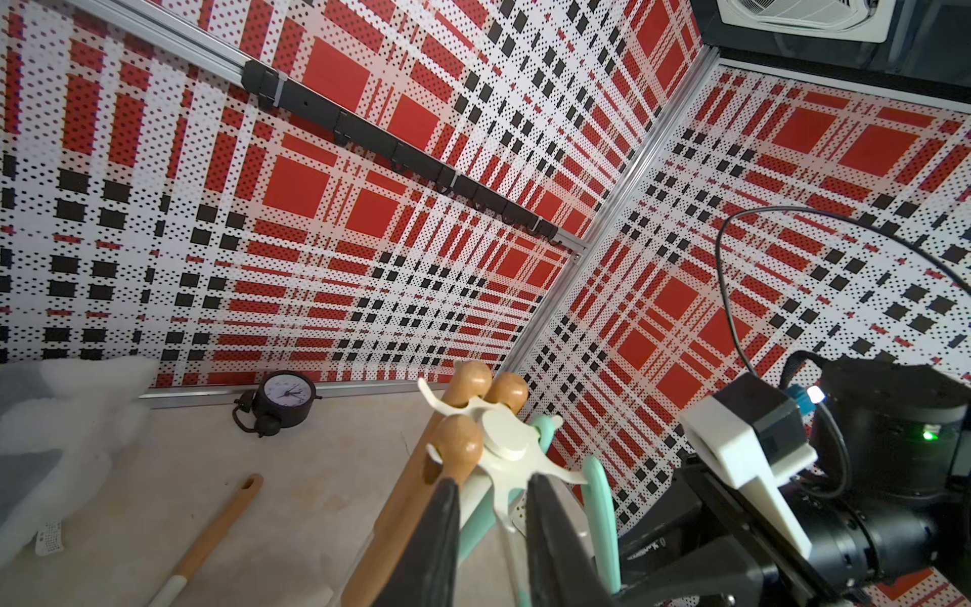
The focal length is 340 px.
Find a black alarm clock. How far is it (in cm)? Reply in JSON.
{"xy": [281, 401], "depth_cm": 55.9}
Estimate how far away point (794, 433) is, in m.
0.17
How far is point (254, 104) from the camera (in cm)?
39.8
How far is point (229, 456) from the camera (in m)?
0.48
